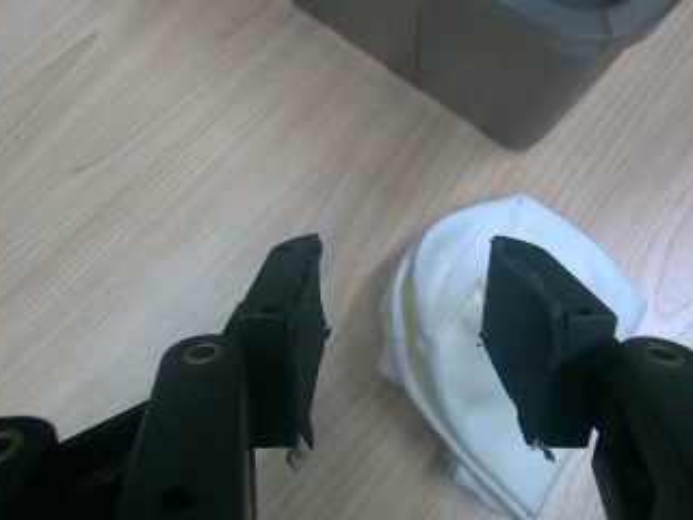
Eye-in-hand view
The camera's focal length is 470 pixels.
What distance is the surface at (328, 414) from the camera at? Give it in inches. 7.1
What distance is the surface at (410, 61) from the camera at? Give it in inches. 7.8
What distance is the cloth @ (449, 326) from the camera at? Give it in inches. 6.1
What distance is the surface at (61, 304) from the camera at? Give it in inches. 8.0
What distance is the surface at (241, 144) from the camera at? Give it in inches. 8.5
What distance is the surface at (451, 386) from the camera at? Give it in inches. 5.9
